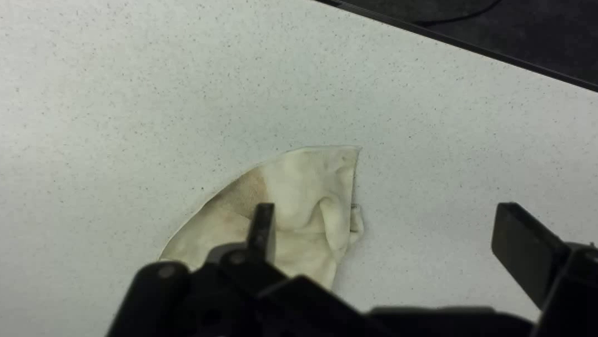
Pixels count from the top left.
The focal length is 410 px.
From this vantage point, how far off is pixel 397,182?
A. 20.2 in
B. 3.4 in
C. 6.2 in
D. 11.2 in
A
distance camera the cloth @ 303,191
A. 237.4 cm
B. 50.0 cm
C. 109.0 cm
B
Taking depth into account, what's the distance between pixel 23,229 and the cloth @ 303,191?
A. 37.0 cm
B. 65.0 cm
A
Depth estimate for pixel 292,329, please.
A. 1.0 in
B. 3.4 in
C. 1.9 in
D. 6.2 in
B
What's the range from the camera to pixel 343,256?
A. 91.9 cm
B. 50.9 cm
B
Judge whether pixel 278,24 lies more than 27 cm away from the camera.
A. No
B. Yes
B
